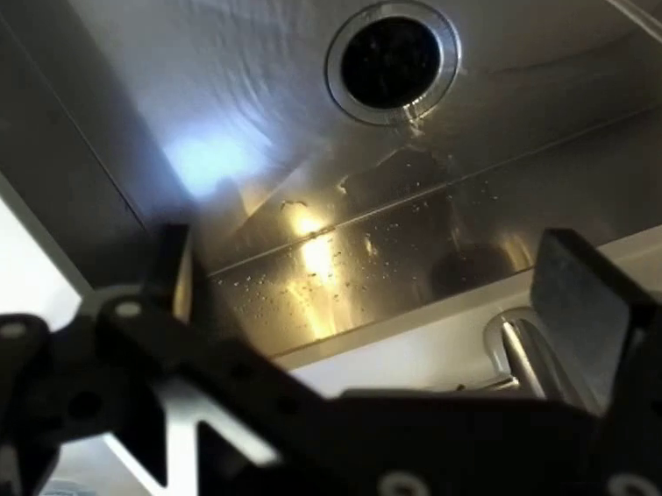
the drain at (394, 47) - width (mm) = 114
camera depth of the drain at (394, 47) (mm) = 553
